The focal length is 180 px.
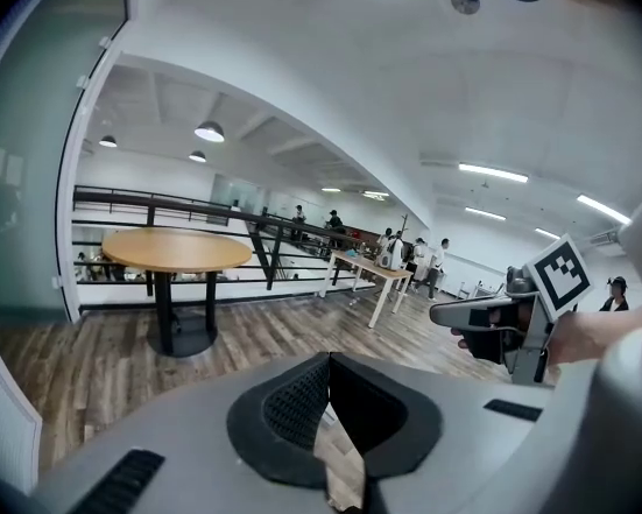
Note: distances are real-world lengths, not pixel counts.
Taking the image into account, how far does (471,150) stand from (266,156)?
7082mm

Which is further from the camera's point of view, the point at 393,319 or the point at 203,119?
the point at 203,119

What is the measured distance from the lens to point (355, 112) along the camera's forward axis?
88.26 inches

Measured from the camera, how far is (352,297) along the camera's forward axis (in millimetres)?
3034

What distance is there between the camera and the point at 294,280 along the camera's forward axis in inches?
100.82

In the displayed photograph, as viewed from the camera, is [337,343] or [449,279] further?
[449,279]

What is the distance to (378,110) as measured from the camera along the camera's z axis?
2.478 metres

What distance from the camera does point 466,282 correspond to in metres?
5.162

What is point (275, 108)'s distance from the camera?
60.35 inches

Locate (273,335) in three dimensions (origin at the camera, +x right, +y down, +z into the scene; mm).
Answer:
(-447, 720, 1517)

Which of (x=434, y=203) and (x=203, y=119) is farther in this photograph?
(x=434, y=203)

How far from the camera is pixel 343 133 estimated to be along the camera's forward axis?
2195 millimetres

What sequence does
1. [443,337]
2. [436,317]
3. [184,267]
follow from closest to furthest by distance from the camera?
[436,317], [184,267], [443,337]

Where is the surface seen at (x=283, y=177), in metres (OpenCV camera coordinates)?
(-1.628, -3.454, 7.280)

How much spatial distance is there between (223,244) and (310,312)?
1331 millimetres

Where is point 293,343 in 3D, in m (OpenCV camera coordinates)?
(-0.257, 0.776, 1.475)

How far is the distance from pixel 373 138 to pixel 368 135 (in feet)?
0.464

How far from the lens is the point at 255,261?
241.3 centimetres

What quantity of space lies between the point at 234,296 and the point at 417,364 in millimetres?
2137

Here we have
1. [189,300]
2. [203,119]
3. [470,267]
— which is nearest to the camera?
[189,300]

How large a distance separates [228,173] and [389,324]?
7206 millimetres

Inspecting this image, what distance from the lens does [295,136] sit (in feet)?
16.347

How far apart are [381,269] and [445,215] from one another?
5.694 metres
